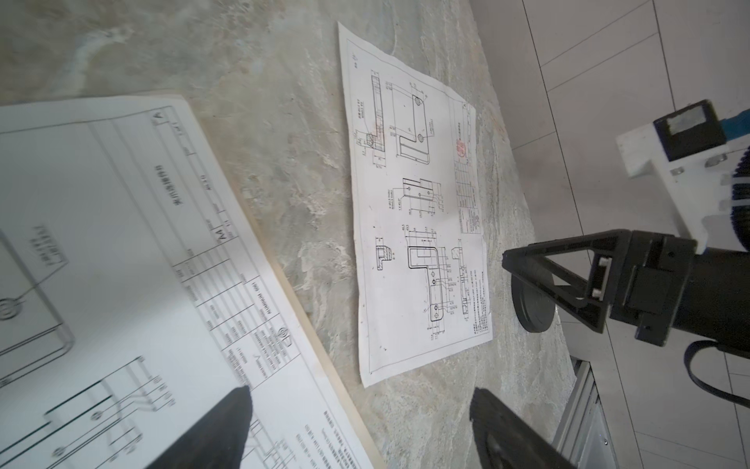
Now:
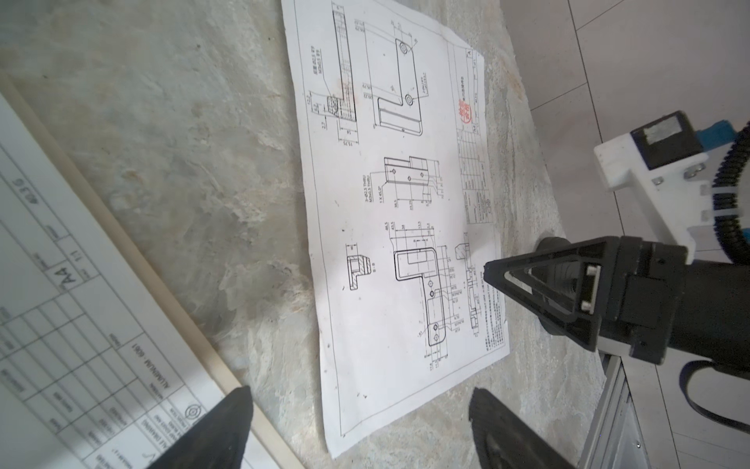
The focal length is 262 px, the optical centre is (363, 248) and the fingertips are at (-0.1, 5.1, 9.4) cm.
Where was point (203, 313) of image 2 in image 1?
[288, 271]
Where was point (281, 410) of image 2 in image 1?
[331, 347]
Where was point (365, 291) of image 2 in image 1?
[387, 272]
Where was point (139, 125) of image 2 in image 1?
[258, 147]
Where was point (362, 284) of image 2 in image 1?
[385, 267]
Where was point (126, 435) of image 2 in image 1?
[245, 340]
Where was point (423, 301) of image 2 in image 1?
[427, 286]
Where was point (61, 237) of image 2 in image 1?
[220, 211]
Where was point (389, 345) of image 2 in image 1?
[403, 314]
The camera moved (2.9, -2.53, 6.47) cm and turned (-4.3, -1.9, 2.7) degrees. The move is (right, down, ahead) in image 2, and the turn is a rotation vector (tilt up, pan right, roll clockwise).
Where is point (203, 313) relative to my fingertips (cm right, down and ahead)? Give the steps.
Match in image 1: (288, 271)
Lens distortion: small
Without the rotation = (288, 271) rotated by (4.3, 1.9, -2.7) degrees = (298, 254)
Shift in x = 298 − 203 = 95 px
Pixels from centre = 298 − 363 = -65 px
Depth = (focal length × move right − pixels from centre × move ahead) / shift = (262 × 2.9 − (-65) × 6.47) / 95 = (759.8 − (-420.55)) / 95 = 1180.35 / 95 = 12.4 cm
Right of the camera ≈ -7.6 cm
Down from the camera ≈ 2.9 cm
Offset = (right, down, depth) − fingertips = (-7.6, 2.9, 12.4) − (-0.1, 5.1, 9.4) = (-7.5, -2.2, 3.0) cm
Would closing now pinch that exact spot? no
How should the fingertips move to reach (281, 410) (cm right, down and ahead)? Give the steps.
Match in image 1: (331, 347)
Lens distortion: small
Without the rotation = (331, 347) rotated by (4.3, 1.9, -2.7) degrees = (345, 326)
Shift in y = 326 − 410 = -84 px
Pixels from centre = 326 − 248 = 78 px
Depth = (focal length × move down − pixels from centre × move ahead) / shift = (262 × (-2.53) − 78 × 6.47) / (-84) = (-662.86 − 504.66) / (-84) = -1167.52 / (-84) = 13.9 cm
Right of the camera ≈ -4.3 cm
Down from the camera ≈ 8.0 cm
Offset = (right, down, depth) − fingertips = (-4.3, 8.0, 13.9) − (-0.1, 5.1, 9.4) = (-4.2, 2.9, 4.5) cm
Would closing now pinch that exact spot? no
